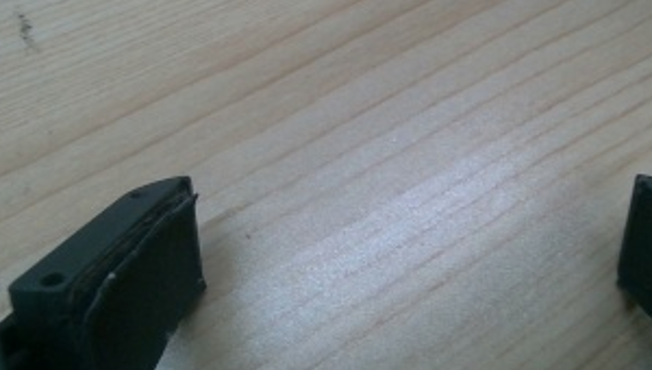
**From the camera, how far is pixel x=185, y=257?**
approx. 8.4 cm

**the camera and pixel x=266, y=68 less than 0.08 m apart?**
nope

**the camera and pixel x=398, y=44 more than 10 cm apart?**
yep

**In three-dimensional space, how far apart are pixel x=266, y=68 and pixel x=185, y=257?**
approx. 6.2 cm

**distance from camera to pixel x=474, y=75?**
approx. 12.2 cm

